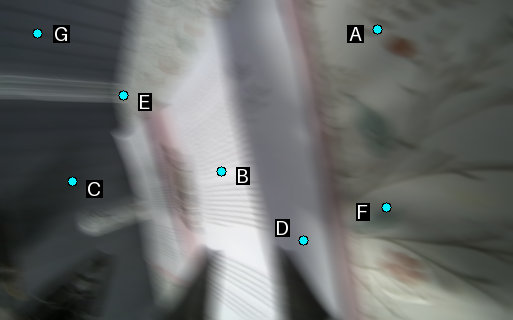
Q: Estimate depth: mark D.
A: 12.4 centimeters, roughly.
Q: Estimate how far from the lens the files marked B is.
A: It's 18.8 centimeters away.
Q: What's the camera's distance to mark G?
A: The depth is 39.6 centimeters.
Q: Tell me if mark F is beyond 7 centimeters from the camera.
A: Yes
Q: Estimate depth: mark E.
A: It's roughly 56.0 centimeters from the lens.
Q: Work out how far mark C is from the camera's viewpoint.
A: Mark C sits about 55.5 centimeters away.
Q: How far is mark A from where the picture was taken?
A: Roughly 8.0 centimeters.
